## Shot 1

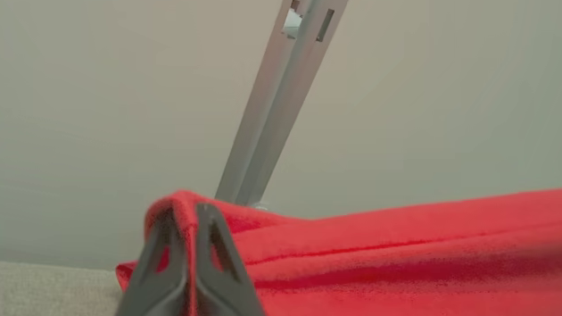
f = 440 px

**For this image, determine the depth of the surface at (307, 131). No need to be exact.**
60 cm

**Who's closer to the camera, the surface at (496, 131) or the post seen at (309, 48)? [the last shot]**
The post seen at (309, 48)

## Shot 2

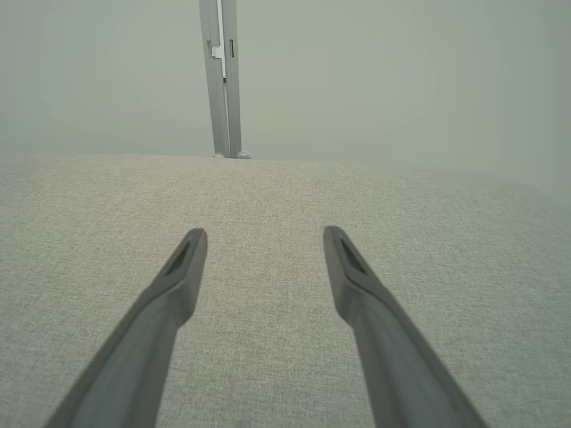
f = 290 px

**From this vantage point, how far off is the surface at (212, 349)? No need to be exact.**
19 cm

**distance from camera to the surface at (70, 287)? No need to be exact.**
22 cm

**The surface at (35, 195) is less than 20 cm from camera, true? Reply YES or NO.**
NO

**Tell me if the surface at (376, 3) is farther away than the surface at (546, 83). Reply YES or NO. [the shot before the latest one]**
NO

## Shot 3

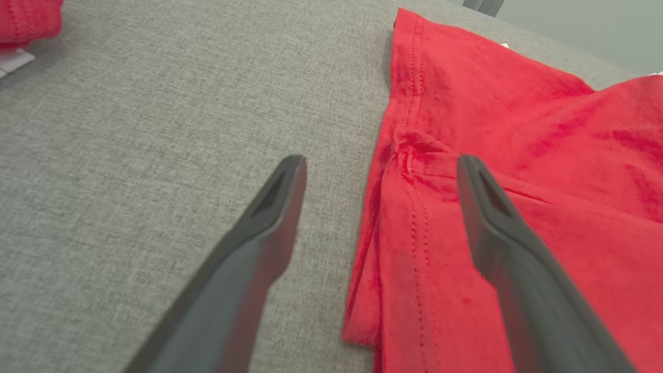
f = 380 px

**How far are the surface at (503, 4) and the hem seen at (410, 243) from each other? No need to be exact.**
67 cm

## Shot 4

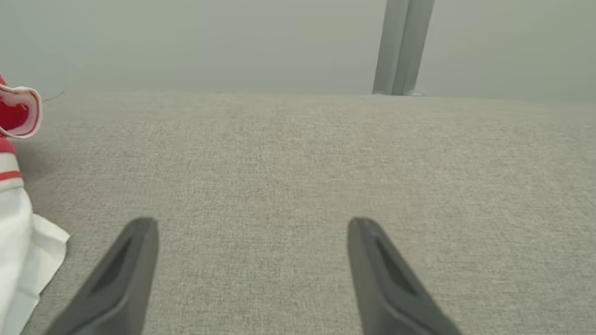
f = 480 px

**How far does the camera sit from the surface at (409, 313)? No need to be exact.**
8 cm

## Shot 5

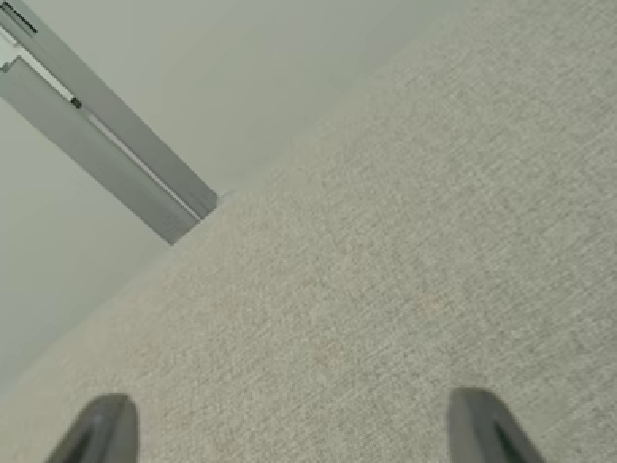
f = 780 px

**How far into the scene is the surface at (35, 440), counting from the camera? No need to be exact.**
40 cm

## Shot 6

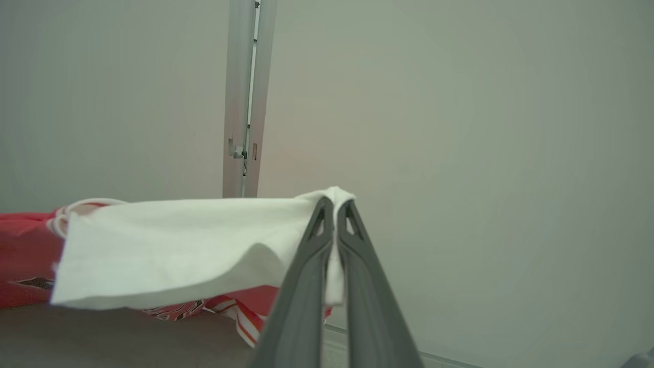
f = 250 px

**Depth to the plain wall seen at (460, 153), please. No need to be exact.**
39 cm

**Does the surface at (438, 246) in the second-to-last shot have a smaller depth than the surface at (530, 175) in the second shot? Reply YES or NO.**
YES

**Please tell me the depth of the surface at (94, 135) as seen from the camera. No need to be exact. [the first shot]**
50 cm

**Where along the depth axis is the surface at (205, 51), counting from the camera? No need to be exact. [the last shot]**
42 cm

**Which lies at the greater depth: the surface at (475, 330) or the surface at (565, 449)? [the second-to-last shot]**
The surface at (475, 330)

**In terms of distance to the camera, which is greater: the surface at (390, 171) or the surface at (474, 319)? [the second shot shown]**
The surface at (390, 171)

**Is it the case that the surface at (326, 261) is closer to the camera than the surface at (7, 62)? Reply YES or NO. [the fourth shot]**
YES

